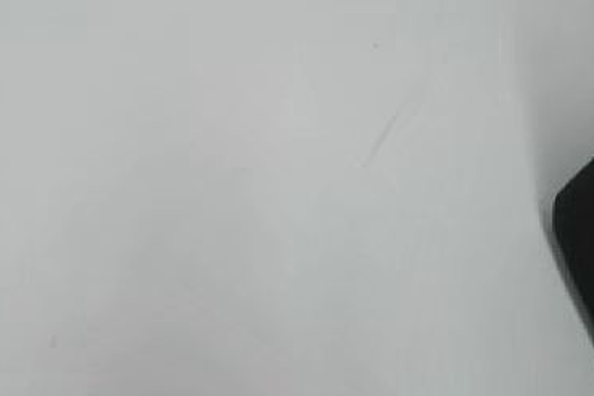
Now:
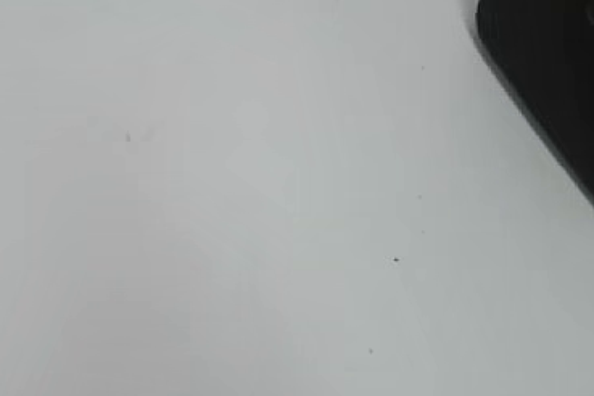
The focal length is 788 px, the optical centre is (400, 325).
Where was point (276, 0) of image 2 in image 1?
[190, 139]
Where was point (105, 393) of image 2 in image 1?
out of view
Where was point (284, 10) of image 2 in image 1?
[199, 155]
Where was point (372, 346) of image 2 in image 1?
out of view
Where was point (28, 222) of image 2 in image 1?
out of view
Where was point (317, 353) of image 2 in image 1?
out of view
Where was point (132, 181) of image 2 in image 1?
out of view
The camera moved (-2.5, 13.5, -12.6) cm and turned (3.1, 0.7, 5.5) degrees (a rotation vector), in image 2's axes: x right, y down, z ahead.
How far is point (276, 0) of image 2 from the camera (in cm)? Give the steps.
Same point in image 1: (190, 139)
Lens distortion: small
Without the rotation = (190, 139) rotated by (-3.1, -0.7, -5.5) degrees = (167, 204)
Disparity in y = 204 - 0 = 204 px
Pixels from centre = 204 - 325 = -121 px
Depth = (focal length · move down - pixels from centre · move ahead) / disparity = (788 · 13.5 - (-121) · (-12.6)) / 204 = (10638 - 1524.6) / 204 = 9113.4 / 204 = 44.7 cm
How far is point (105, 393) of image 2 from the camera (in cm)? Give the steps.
Same point in image 1: out of view, so can't triangulate
Estimated depth ≈ 33.7 cm
